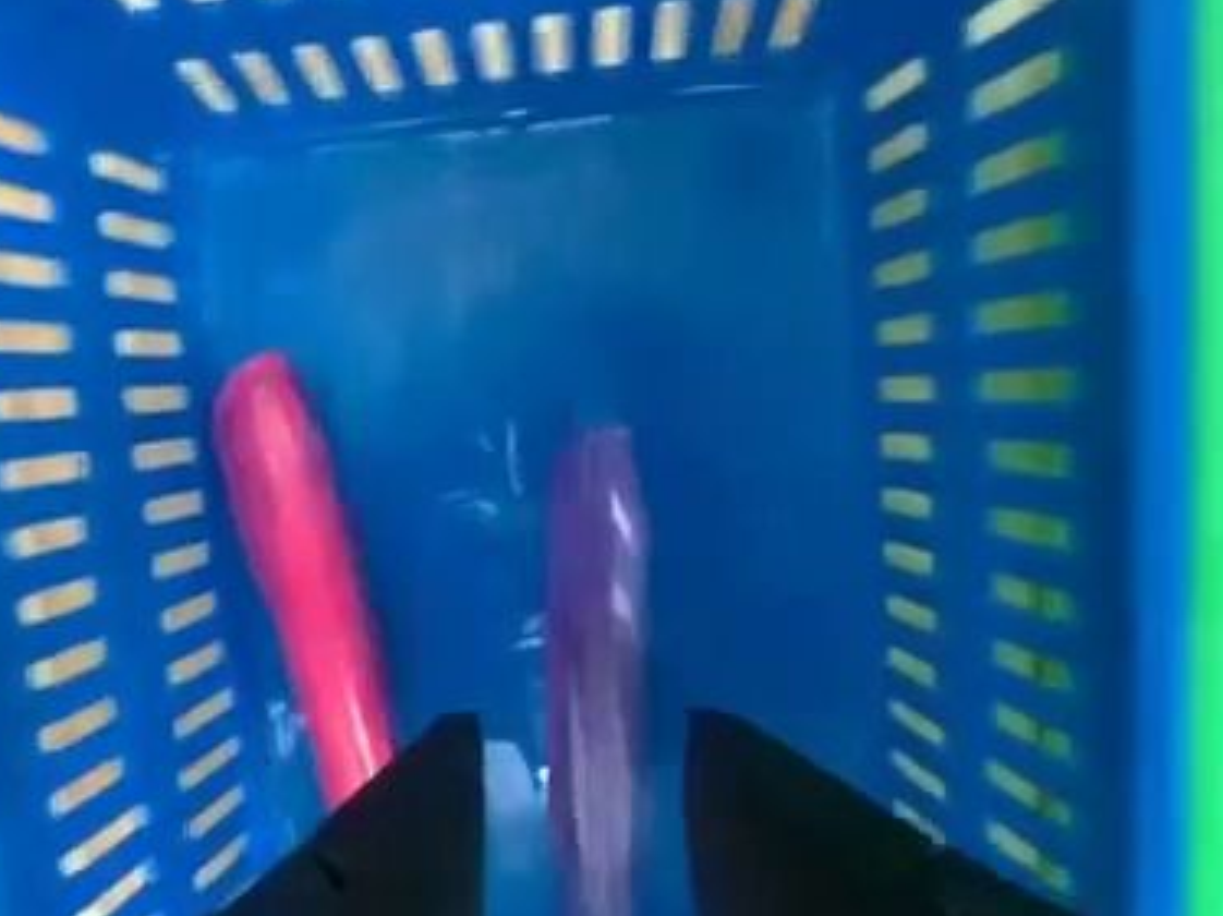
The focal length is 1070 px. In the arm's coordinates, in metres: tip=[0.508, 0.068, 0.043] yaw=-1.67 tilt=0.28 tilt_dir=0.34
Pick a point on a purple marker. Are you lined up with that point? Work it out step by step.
Purple marker: at (596, 603)
Going straight down, the gripper lands at: (598, 682)
Offset right in the image ≈ 0.000 m
Offset up in the image ≈ 0.011 m
Image right, in the arm's axes = (cos(yaw), sin(yaw)) = (cos(-1.67), sin(-1.67)) = (-0.099, -0.995)
Image up, in the arm's axes = (-sin(yaw), cos(yaw)) = (0.995, -0.099)
Move = offset right × image right + offset up × image up = 0.000 × (-0.099, -0.995) + 0.011 × (0.995, -0.099) = (0.011, -0.001) m
Goal = tip + move = (0.508, 0.068) + (0.011, -0.001) = (0.519, 0.067) m
Length of the move = √(0.011² + (-0.001)²) = 0.011 m
Lined up (within 0.02 m)? 0.011 < 0.02, so yes
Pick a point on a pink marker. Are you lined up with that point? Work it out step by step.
Pink marker: at (302, 603)
Going straight down, the gripper lands at: (598, 682)
Offset right in the image ≈ -0.039 m
Offset up in the image ≈ 0.010 m
Image right, in the arm's axes = (cos(yaw), sin(yaw)) = (cos(-1.67), sin(-1.67)) = (-0.099, -0.995)
Image up, in the arm's axes = (-sin(yaw), cos(yaw)) = (0.995, -0.099)
Move = offset right × image right + offset up × image up = -0.039 × (-0.099, -0.995) + 0.010 × (0.995, -0.099) = (0.014, 0.038) m
Goal = tip + move = (0.508, 0.068) + (0.014, 0.038) = (0.522, 0.106) m
Length of the move = √(0.014² + 0.038²) = 0.040 m
Lined up (within 0.02 m)? 0.040 ≥ 0.02, so no
